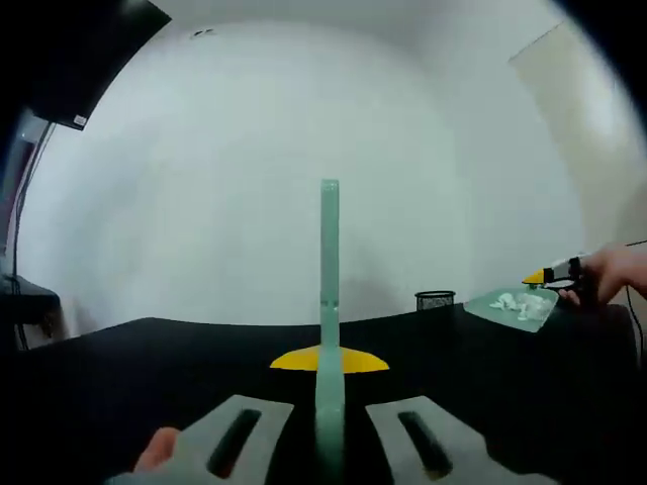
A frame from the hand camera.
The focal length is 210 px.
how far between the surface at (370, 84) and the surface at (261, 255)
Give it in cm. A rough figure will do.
86 centimetres
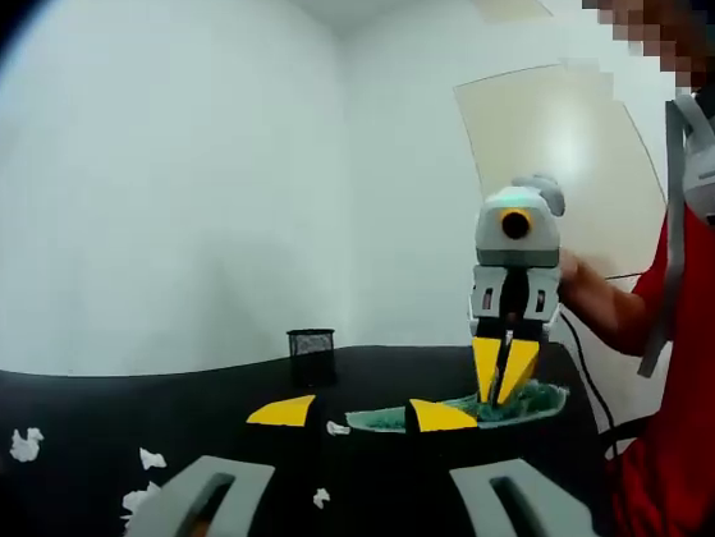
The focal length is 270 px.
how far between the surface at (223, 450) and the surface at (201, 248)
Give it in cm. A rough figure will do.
51 centimetres
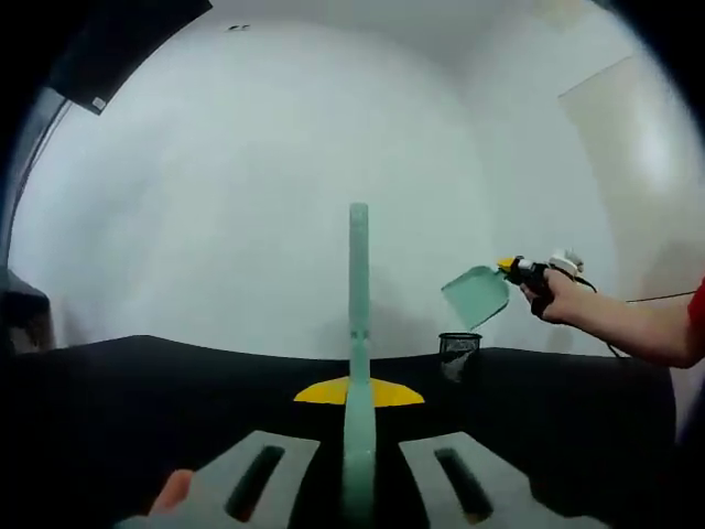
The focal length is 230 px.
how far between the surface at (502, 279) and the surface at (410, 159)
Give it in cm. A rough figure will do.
53 centimetres
